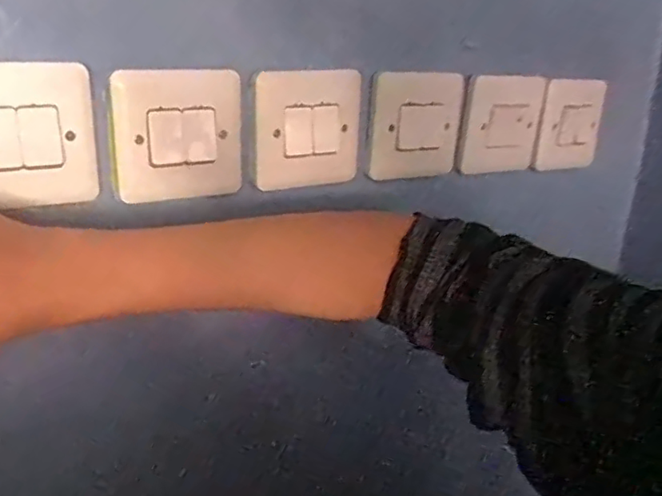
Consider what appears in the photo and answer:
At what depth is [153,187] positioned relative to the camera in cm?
38.3

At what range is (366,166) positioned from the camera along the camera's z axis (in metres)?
0.461

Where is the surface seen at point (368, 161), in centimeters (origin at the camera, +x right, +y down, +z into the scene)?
(2.8, -6.5, 46.0)

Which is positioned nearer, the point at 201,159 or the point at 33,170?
the point at 33,170

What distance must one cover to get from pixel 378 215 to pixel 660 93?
0.360 m

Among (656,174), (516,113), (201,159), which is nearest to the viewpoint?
(201,159)

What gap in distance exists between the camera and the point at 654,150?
2.227 ft

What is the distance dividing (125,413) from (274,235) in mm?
172

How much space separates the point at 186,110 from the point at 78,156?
0.068m

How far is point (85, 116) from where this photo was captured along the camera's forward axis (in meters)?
0.354

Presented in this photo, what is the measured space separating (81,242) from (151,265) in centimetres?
3.8

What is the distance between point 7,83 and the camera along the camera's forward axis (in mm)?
323

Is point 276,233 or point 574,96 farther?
point 574,96

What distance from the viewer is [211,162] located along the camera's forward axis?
39.2 centimetres

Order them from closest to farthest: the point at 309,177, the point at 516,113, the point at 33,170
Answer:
the point at 33,170 < the point at 309,177 < the point at 516,113

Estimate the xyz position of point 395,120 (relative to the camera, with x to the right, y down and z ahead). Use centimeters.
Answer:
(4.8, -9.5, 46.0)

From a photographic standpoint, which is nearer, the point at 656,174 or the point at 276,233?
the point at 276,233

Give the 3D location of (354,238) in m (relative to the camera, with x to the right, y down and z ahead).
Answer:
(0.016, -0.006, 0.408)

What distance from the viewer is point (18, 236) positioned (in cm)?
31.4

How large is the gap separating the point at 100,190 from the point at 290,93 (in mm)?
134

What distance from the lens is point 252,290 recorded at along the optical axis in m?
0.379

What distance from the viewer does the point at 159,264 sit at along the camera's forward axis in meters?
0.344

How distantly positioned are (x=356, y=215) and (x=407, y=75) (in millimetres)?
114
